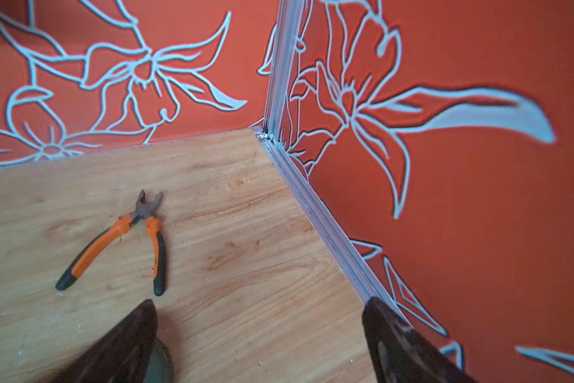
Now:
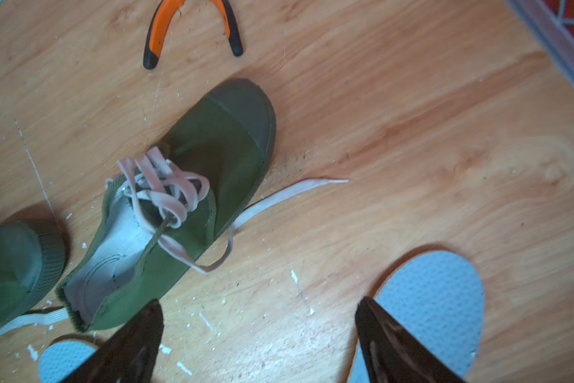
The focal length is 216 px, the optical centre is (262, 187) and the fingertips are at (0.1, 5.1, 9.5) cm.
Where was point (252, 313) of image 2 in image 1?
out of view
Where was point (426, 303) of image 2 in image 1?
out of view
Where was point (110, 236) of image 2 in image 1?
out of view
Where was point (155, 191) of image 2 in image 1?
out of view
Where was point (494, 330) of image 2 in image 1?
out of view
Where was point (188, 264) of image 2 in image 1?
out of view
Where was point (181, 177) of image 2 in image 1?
out of view
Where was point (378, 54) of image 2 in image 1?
[277, 318]
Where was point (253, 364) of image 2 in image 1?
out of view
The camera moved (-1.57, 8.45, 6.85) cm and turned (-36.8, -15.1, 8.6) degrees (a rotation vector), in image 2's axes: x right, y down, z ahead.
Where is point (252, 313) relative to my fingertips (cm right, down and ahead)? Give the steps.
Same point in image 1: out of view, so can't triangulate
Depth: about 22.1 cm
Right of the camera: about -1.0 cm
Down from the camera: about 12.1 cm
From the fingertips = (right, down, depth) - fingertips = (-1.0, 12.1, 22.1) - (0.1, 5.1, 9.5) = (-1.1, 7.0, 12.6) cm
Between the fingers? no
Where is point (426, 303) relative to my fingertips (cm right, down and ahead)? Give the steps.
Same point in image 1: out of view, so can't triangulate
Depth: about 18.9 cm
Right of the camera: about 14.5 cm
Down from the camera: about 9.6 cm
From the fingertips = (right, down, depth) - fingertips = (14.5, 9.6, 18.9) - (0.1, 5.1, 9.5) = (14.4, 4.5, 9.4) cm
Between the fingers? no
